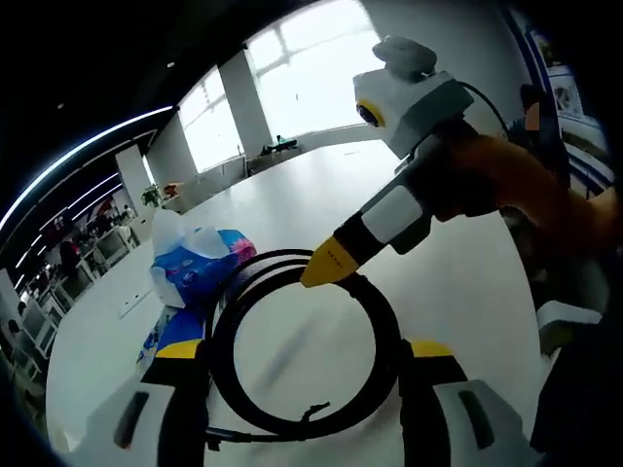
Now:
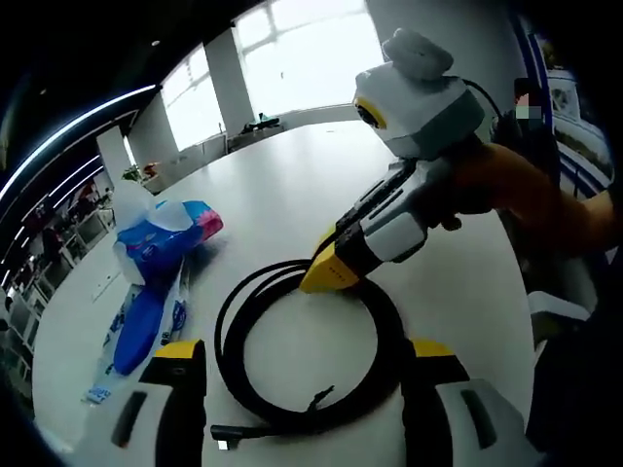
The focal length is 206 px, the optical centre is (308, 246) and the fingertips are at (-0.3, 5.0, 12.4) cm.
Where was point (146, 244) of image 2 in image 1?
[184, 269]
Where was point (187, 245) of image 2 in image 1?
[224, 272]
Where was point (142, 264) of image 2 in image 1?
[183, 289]
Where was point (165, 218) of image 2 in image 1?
[202, 245]
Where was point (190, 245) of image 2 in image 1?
[226, 272]
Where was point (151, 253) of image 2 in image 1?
[191, 279]
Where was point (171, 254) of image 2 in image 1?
[210, 280]
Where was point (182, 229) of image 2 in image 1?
[219, 256]
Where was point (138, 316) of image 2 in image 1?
[175, 337]
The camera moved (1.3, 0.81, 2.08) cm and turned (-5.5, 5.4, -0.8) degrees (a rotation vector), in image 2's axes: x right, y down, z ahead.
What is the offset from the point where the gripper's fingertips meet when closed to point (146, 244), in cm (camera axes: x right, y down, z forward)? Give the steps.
Match in image 1: (184, 269)
Lens distortion: too large to triangulate
Depth ≈ 16.5 cm
Right of the camera ≈ -16.9 cm
Down from the camera ≈ -0.3 cm
From the fingertips = (right, down, depth) − fingertips = (-16.9, -0.3, 16.5) − (-0.3, 5.0, 12.4) = (-16.6, -5.3, 4.1) cm
Between the fingers? no
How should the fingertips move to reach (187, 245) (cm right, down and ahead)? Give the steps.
Match in image 1: (224, 272)
Lens distortion: too large to triangulate
Depth ≈ 20.5 cm
Right of the camera ≈ -13.8 cm
Down from the camera ≈ -0.1 cm
From the fingertips = (right, down, depth) − fingertips = (-13.8, -0.1, 20.5) − (-0.3, 5.0, 12.4) = (-13.5, -5.1, 8.1) cm
Between the fingers? no
